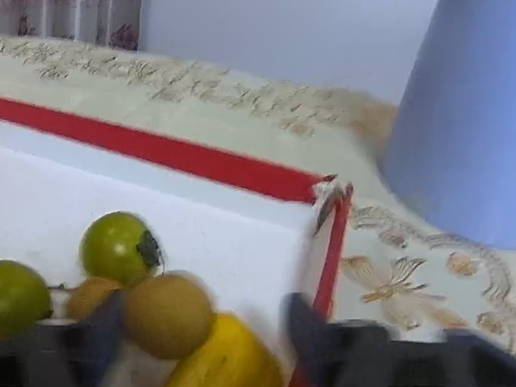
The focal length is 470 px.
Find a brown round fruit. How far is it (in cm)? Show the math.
Position in the image: (165, 313)
Edge pixels: (131, 340), (205, 291)
Apparent span = sqrt((205 - 131)**2 + (340 - 291)**2) = 89 px
Real span ~ 2.6 cm
Depth = focal length * real span / apparent span = 470 * 2.6 / 89 = 13.7 cm
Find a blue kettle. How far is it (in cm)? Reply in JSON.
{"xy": [486, 153], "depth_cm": 26.8}
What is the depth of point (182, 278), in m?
0.139
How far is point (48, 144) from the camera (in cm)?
28.8
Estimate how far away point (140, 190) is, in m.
0.274
